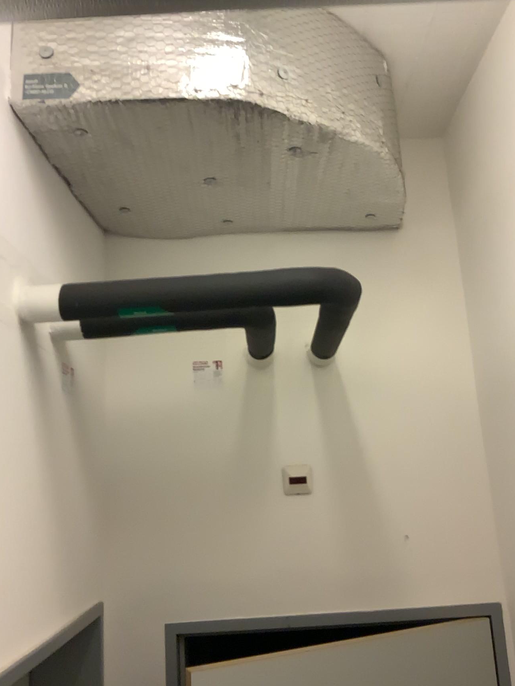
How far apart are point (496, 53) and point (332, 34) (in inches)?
17.5

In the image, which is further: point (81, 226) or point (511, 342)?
point (81, 226)

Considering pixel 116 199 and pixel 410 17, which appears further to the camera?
pixel 116 199

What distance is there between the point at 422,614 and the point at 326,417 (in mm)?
629

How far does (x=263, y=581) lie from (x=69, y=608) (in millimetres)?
617

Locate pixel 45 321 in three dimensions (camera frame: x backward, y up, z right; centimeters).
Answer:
(-147, 5, -49)

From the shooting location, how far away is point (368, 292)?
214 cm

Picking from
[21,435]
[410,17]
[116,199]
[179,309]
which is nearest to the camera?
[21,435]

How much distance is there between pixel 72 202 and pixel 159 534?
40.0 inches

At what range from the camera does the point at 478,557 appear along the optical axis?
77.3 inches

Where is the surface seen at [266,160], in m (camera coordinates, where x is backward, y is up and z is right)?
(-1.67, 0.48, 0.02)

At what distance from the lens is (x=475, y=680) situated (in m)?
1.84

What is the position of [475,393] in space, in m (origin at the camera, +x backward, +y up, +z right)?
(-2.03, -0.16, 0.69)

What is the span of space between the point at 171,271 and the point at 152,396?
432 mm

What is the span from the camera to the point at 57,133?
1.49m

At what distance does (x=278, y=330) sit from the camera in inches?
80.8

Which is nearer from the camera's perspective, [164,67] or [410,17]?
[164,67]

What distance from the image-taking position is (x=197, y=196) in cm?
186

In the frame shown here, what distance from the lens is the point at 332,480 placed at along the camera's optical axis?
6.58 feet

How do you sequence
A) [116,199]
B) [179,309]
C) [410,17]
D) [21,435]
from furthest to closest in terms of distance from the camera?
[116,199] → [410,17] → [179,309] → [21,435]

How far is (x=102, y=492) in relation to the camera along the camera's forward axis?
196 centimetres

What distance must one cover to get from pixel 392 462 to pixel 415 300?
21.3 inches

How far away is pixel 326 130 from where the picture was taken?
5.07 feet
